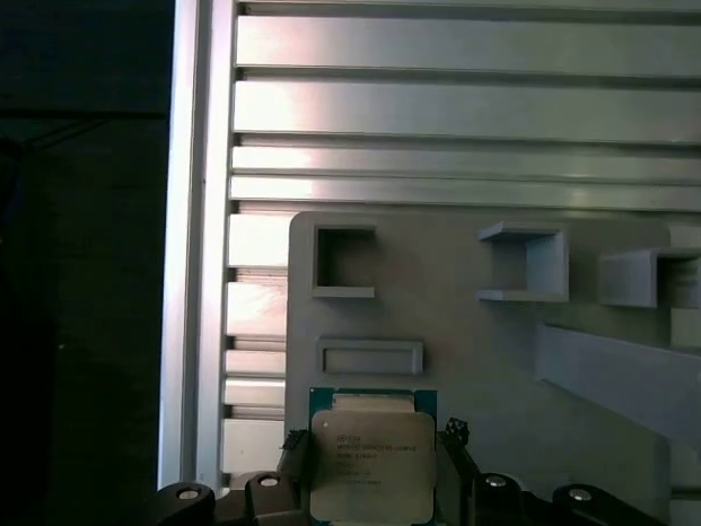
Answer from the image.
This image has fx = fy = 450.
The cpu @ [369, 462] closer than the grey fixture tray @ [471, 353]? yep
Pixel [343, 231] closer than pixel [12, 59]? yep
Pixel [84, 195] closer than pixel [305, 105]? nope
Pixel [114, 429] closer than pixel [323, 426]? nope
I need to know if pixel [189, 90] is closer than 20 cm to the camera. nope
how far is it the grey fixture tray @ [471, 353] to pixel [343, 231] around 10.1 cm
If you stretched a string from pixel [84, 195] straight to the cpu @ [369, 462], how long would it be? around 118.7 cm
